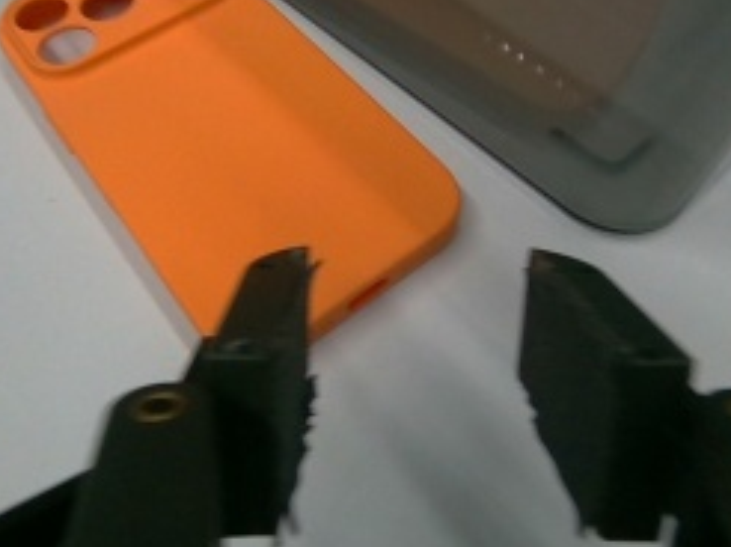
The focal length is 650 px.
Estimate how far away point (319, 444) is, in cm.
14.4
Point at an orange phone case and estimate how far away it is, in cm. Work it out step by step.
Location: (245, 159)
Edges: (113, 206), (321, 57)
Span in the image = sqrt((321 - 113)^2 + (206 - 57)^2) = 256 px
Real span: about 7.2 cm
Depth = focal length * real span / span in the image = 650 * 7.2 / 256 = 18.3 cm
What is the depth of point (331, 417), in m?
0.147
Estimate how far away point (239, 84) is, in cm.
18.4
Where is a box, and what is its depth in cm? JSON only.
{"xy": [610, 25], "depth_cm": 20.5}
